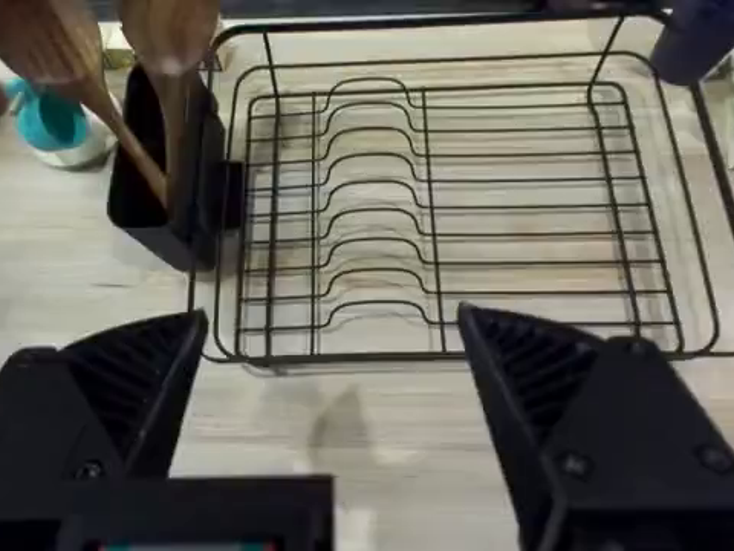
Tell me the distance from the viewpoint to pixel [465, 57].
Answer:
57.9 centimetres
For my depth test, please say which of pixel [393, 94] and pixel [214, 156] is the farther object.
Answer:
Pixel [393, 94]
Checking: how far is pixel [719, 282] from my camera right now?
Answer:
50.1 centimetres
